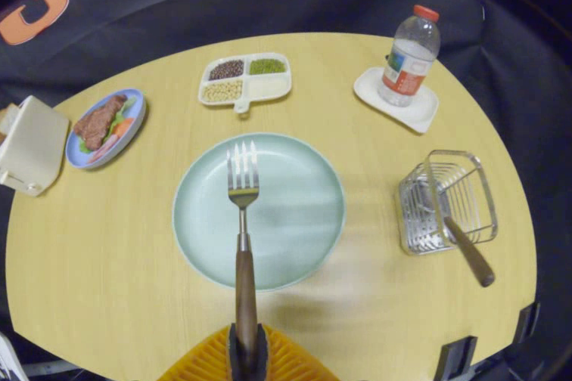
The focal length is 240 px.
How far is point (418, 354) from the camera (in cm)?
20.5
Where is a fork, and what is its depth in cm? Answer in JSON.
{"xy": [244, 246], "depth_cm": 15.5}
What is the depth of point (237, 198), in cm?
16.7
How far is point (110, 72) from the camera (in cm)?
49.1
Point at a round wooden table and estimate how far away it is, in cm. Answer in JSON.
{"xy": [106, 269], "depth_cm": 29.6}
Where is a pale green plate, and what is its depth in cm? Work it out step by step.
Position in the image: (296, 216)
Edges: (174, 198), (343, 223)
Apparent size = √((343 − 174)² + (223 − 198)²) = 171 px
Actual size ≈ 19.9 cm
Depth = focal length × actual size / apparent size = 240 × 19.9 / 171 = 27.9 cm
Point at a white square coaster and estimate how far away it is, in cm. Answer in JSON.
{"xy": [398, 104], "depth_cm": 29.3}
